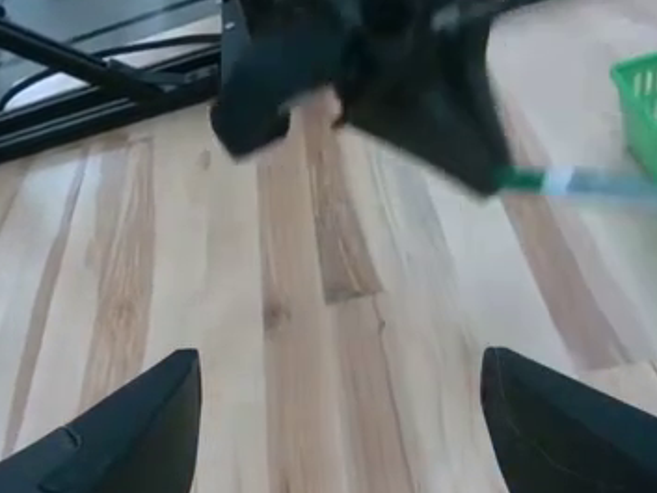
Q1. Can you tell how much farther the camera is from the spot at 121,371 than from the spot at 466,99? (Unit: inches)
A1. 5.2

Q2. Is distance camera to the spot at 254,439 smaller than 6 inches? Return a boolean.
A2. False

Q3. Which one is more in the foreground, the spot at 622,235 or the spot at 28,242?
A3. spot at 622,235

